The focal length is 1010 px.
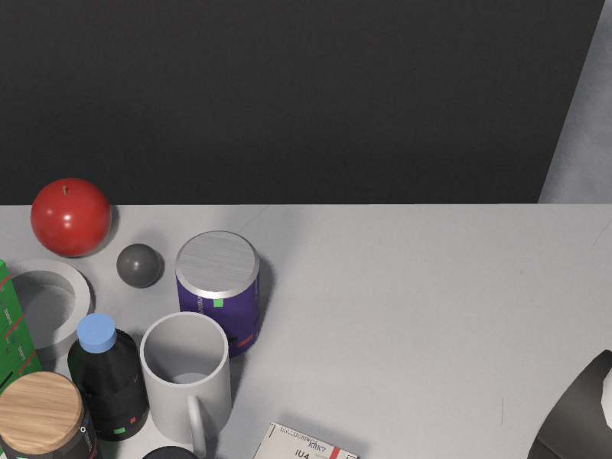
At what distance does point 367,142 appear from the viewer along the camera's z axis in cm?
136.9

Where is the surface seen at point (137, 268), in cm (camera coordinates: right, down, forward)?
(-16.1, 3.8, 96.5)

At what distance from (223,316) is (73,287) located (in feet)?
0.561

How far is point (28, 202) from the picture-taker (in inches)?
56.98

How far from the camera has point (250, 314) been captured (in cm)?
91.0

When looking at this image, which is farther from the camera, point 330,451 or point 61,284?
point 61,284

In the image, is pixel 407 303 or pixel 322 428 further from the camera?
pixel 407 303

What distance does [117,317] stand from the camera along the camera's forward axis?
0.974m

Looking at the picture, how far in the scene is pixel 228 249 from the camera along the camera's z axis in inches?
35.10

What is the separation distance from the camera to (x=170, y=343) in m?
0.885

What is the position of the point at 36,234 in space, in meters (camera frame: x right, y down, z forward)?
(-0.262, 0.005, 0.982)

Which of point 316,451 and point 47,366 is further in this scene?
point 47,366

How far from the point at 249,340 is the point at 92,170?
1.799ft

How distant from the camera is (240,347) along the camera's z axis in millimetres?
938

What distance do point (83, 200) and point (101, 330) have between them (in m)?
0.210

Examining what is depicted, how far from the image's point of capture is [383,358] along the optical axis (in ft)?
3.134

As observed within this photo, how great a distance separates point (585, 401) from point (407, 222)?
12.86 inches
